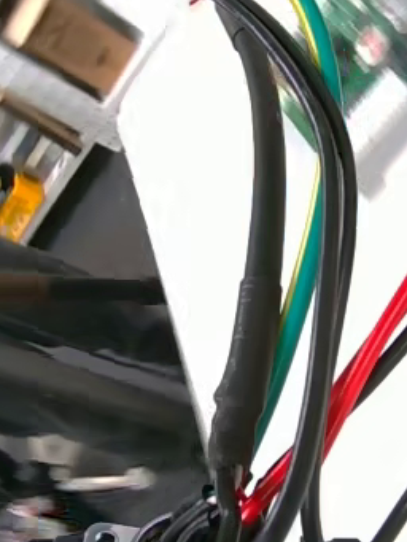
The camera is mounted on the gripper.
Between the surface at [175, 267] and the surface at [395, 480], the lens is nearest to the surface at [395, 480].
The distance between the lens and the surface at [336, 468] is 467 mm.
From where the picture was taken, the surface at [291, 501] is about 91 mm away.
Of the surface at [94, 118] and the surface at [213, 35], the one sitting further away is the surface at [94, 118].
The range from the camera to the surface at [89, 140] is 2492 mm.
